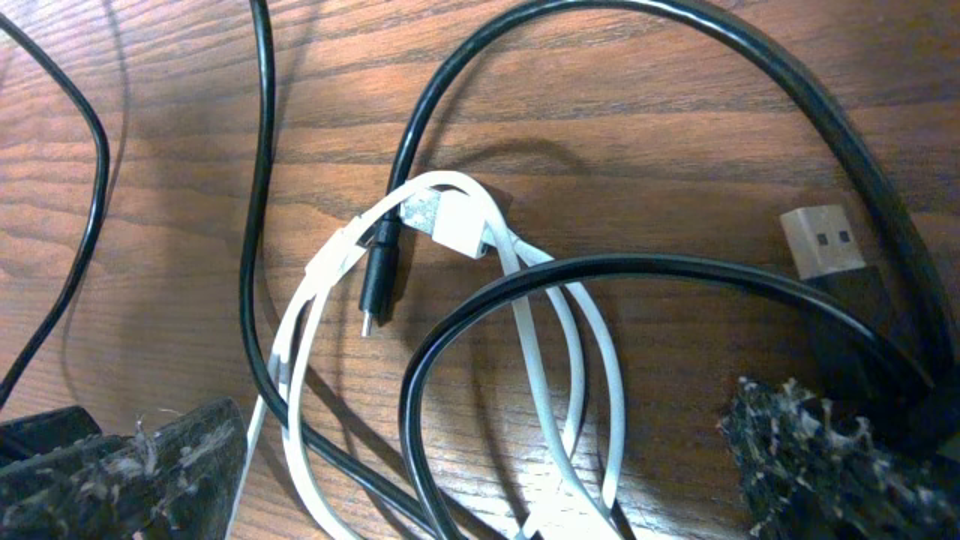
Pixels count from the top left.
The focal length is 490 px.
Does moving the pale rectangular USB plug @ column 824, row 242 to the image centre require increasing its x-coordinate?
no
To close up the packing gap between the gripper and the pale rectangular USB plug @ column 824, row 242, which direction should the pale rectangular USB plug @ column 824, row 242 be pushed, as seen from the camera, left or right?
left
